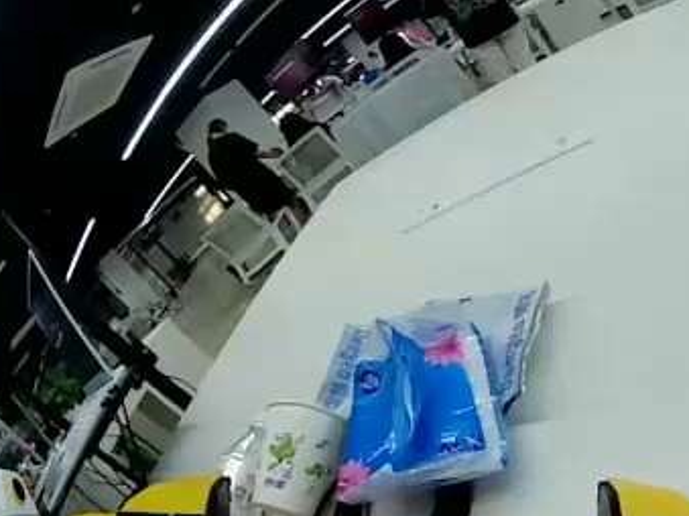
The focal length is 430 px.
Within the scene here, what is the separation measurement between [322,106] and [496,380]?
11.971 feet

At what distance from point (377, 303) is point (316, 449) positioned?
237 mm

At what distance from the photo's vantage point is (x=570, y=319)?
0.858ft

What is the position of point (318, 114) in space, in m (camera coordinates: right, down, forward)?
(-0.256, -1.247, 3.588)

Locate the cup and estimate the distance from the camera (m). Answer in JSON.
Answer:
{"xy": [291, 458], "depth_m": 0.277}

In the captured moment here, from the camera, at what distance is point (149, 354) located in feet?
2.488

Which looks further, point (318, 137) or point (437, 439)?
point (318, 137)

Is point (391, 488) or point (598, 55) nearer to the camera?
point (391, 488)

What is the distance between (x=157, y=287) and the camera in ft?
17.375

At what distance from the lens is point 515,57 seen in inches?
96.72

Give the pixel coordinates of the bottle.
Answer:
(236,504)

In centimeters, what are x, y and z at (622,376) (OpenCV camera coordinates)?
(15.5, 6.6, 19.7)

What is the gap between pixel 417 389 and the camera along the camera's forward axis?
0.840 feet

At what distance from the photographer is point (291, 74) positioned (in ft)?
11.448

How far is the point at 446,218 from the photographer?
1.781ft

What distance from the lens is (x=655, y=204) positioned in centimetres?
27.6

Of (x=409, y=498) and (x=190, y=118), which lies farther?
(x=190, y=118)

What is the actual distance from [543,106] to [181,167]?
18.354 feet

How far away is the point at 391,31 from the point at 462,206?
3.138 meters

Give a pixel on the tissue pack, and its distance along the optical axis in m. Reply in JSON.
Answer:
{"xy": [423, 393], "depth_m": 0.264}
